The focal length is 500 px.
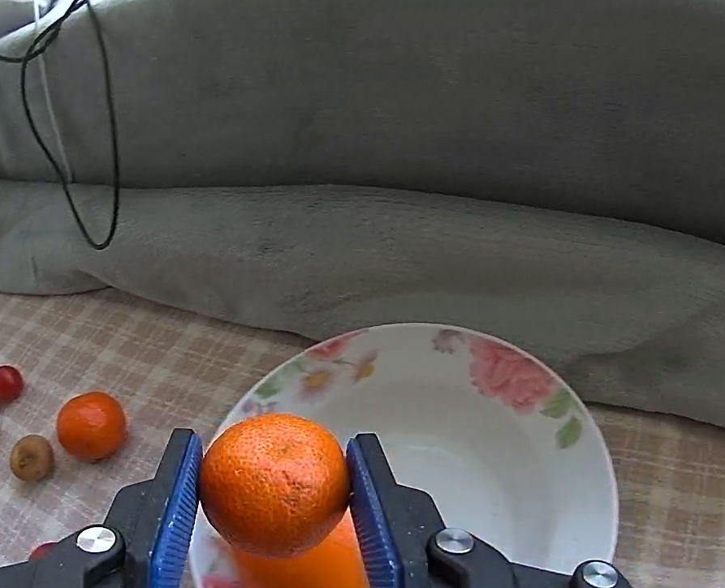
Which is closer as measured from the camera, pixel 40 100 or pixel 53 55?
pixel 53 55

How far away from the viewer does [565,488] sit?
19.0 centimetres

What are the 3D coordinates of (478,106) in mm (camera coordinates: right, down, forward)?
(55, -85, 214)

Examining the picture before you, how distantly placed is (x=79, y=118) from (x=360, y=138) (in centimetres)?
20.1

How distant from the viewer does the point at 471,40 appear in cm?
19.2

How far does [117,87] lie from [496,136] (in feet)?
0.726

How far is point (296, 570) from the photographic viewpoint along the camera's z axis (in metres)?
0.146

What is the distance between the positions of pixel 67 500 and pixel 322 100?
25.8cm

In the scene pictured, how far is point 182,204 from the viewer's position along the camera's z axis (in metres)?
0.289

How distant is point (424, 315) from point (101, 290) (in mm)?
248

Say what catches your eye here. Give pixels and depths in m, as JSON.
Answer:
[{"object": "floral plate", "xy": [510, 424], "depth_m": 0.219}, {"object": "small mandarin", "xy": [274, 485], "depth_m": 0.100}]

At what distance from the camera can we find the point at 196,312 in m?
0.315

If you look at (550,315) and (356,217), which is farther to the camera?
(356,217)

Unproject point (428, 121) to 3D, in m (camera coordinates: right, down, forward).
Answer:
(0.033, -0.082, 0.228)

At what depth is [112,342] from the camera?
30.9 centimetres

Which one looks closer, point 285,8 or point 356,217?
point 285,8

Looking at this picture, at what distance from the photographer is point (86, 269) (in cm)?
31.4

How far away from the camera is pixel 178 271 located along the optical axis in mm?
292
